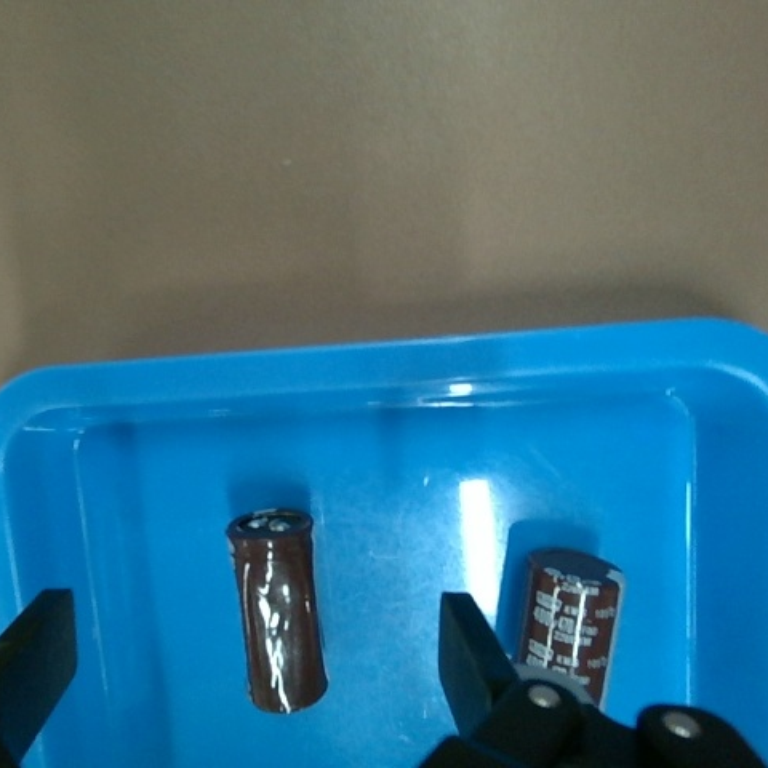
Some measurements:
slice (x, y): not in the image
